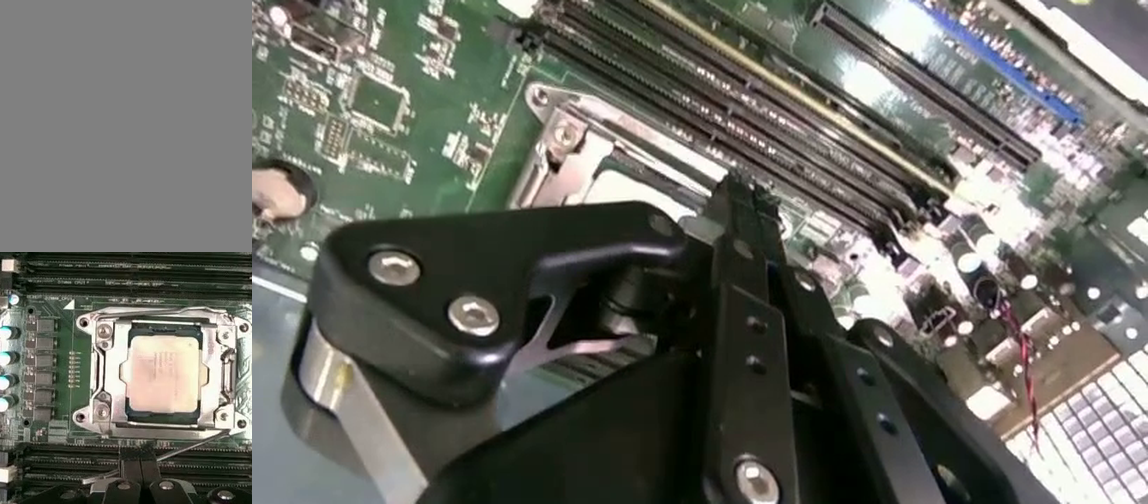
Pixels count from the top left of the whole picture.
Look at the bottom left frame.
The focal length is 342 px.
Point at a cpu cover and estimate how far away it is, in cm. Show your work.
Position in the image: (220, 368)
Opposite edges: (90, 372), (236, 374)
Size in the image = sqrt((236 - 90)^2 + (374 - 372)^2) = 146 px
Real size ≈ 8.3 cm
Depth = focal length * real size / size in the image = 342 * 8.3 / 146 = 19.4 cm
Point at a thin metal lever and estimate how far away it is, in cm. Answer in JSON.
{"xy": [175, 453], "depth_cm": 19.5}
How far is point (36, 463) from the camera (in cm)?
19.5
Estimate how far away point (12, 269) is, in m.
0.184
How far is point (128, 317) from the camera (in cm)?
19.8
